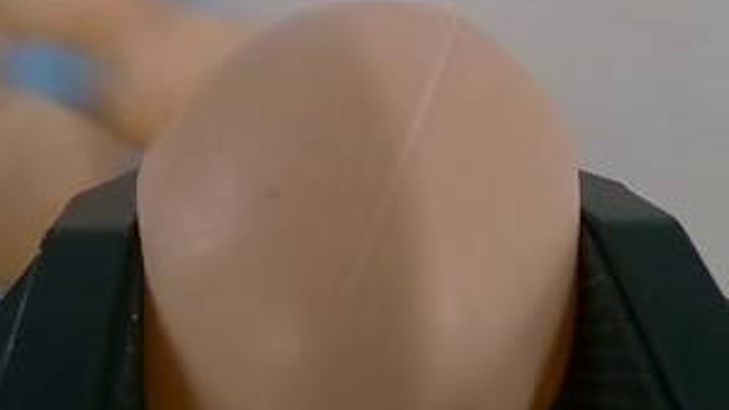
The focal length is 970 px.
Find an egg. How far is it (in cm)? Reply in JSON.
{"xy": [362, 194], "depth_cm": 7.1}
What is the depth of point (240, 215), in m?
0.072
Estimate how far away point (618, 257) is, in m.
0.072
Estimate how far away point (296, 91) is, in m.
0.078
